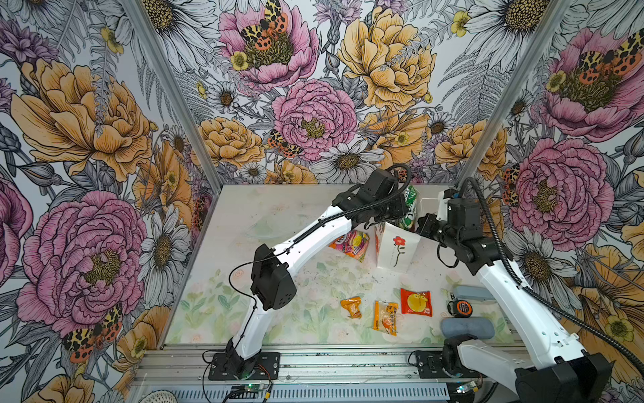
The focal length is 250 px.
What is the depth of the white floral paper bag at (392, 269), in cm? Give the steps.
Edge pixels: (377, 267), (406, 271)
True span ≈ 10.4 cm
Span in the image = √((406 − 377)² + (271 − 267)²) = 29 px
Depth = focal length × true span ÷ span in the image = 250 × 10.4 ÷ 29 = 89.7 cm
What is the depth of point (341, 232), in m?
0.579
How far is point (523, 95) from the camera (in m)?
0.884
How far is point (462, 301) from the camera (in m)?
0.846
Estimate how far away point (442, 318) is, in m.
0.853
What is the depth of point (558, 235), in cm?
75.7
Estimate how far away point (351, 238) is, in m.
0.987
